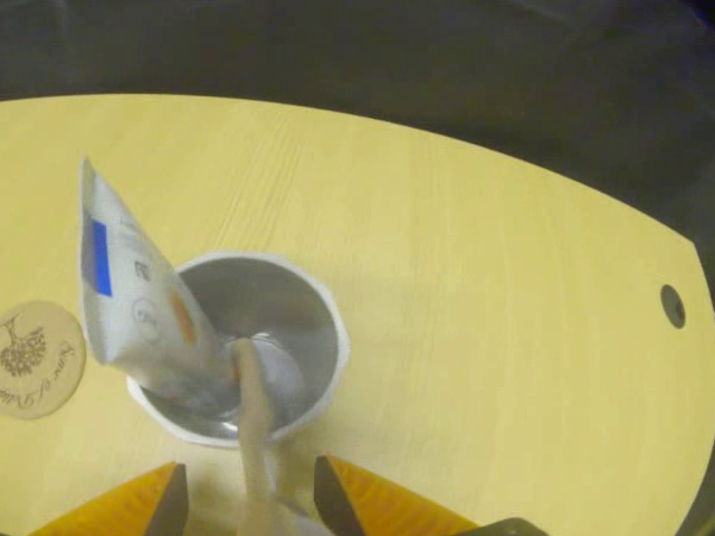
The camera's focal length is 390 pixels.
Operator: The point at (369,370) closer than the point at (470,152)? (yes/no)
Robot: Yes
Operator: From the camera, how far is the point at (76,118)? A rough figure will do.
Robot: Depth: 358 millimetres.
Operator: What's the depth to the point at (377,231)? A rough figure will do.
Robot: Close to 320 millimetres.
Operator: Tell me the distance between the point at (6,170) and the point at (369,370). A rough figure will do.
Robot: Best guess: 452 millimetres.
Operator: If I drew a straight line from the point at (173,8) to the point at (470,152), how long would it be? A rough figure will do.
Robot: Approximately 389 millimetres.
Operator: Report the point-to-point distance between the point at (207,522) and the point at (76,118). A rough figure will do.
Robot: Roughly 520 millimetres.
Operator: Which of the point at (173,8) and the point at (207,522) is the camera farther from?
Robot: It would be the point at (173,8).
